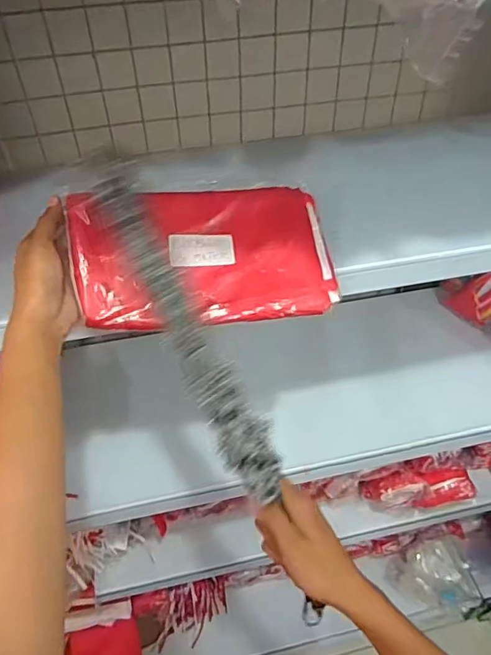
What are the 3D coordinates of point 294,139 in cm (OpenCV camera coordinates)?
(7.8, -30.2, 79.5)

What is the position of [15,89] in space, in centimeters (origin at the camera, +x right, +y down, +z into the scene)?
(-30.8, -31.8, 66.2)

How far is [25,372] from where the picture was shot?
0.387 meters

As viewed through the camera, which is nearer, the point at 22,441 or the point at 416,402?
the point at 22,441

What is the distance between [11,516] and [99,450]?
0.462 m

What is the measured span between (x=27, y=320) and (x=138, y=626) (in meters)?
1.003

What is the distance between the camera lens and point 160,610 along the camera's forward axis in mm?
1148

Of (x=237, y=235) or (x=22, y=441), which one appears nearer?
(x=22, y=441)

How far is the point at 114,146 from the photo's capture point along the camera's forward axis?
74.3 centimetres

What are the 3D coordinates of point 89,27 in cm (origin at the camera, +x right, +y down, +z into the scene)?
(-20.0, -38.6, 63.7)

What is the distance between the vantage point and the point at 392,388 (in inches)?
34.40

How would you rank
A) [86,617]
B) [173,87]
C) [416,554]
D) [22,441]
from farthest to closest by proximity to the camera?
[416,554] > [86,617] > [173,87] > [22,441]

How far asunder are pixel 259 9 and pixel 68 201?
417 millimetres

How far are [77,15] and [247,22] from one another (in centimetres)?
22.1

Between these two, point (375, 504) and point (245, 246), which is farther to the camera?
point (375, 504)

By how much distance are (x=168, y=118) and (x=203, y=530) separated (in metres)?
0.766

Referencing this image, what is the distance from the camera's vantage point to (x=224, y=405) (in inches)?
17.13

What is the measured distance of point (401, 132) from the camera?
31.68 inches

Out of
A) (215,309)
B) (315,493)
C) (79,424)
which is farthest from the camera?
(315,493)

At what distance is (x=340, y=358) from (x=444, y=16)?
25.26 inches

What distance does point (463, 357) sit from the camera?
0.886 metres

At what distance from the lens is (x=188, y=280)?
477mm

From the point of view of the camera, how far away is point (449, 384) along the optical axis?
2.863 feet
